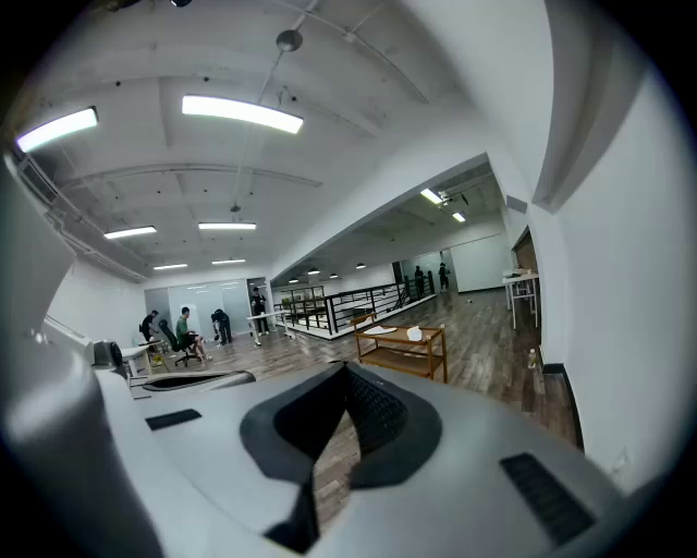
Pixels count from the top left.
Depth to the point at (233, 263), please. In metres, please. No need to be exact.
The point at (233, 263) sits about 5.76 metres away.
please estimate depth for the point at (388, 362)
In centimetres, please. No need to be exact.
About 124 centimetres.
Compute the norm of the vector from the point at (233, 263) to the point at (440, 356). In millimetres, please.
roughly 7134 millimetres
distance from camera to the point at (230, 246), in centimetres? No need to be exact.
The point at (230, 246) sits about 576 centimetres away.
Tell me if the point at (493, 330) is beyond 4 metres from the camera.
no
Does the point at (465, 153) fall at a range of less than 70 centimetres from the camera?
no
